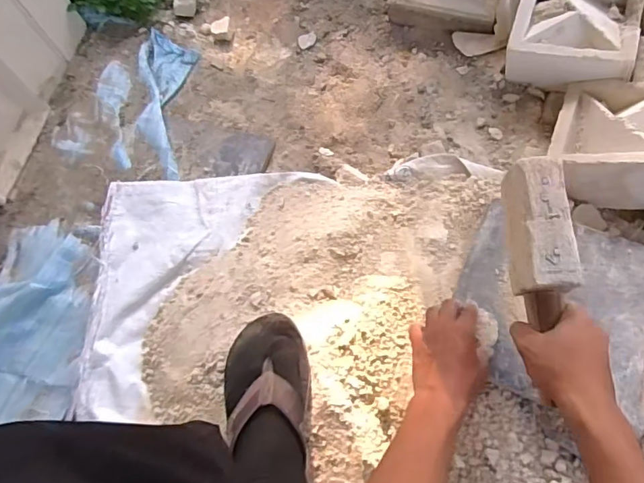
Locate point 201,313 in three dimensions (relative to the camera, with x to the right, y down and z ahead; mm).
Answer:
(-166, 98, 738)

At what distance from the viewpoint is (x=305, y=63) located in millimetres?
946

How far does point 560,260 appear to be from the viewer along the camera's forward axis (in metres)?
0.471

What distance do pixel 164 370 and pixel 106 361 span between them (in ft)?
0.270

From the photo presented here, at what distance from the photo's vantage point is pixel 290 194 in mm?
813

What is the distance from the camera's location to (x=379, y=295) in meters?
0.659

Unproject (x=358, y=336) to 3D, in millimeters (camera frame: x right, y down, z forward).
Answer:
(50, 120, 648)

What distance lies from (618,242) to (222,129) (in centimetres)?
67.0

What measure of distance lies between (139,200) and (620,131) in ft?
2.484

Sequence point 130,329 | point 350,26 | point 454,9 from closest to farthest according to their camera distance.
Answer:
point 130,329 < point 454,9 < point 350,26

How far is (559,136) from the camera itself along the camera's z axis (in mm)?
715

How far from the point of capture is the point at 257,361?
62.6 centimetres

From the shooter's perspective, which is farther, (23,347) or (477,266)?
(23,347)

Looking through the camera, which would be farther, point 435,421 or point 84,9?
point 84,9

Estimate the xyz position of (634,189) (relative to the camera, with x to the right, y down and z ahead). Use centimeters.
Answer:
(44.8, -7.4, 65.5)

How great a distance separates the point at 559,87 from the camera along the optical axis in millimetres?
809

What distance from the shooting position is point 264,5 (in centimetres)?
104.0

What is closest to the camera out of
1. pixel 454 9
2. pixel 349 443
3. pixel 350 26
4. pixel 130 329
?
pixel 349 443

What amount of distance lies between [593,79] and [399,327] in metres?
0.523

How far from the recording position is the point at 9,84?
885mm

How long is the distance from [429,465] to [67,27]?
1009mm

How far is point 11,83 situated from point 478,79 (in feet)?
2.693

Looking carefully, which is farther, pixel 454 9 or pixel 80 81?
pixel 80 81
